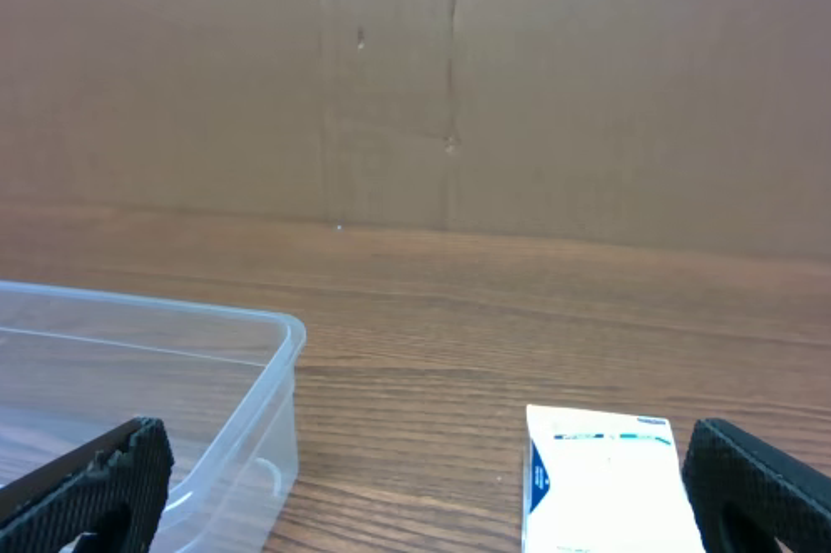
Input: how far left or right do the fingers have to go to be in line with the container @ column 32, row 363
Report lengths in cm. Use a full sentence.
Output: Lining my fingers up with the container @ column 32, row 363 takes a sideways move of 25.7 centimetres to the left.
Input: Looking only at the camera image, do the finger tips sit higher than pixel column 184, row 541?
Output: Yes.
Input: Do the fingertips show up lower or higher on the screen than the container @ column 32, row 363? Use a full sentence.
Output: In the shot, the fingertips appear lower than the container @ column 32, row 363.
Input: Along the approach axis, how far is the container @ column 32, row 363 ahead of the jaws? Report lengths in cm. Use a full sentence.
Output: The approach-axis offset between the TCP and the container @ column 32, row 363 is 21.8 centimetres.
